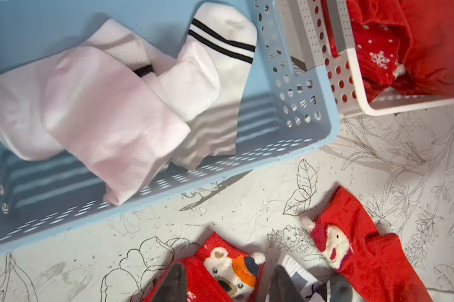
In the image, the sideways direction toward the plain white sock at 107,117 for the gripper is left.
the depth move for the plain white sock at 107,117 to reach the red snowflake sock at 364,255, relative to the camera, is farther
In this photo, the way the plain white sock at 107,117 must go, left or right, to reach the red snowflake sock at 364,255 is right.
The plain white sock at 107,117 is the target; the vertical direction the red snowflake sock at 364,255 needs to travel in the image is up.
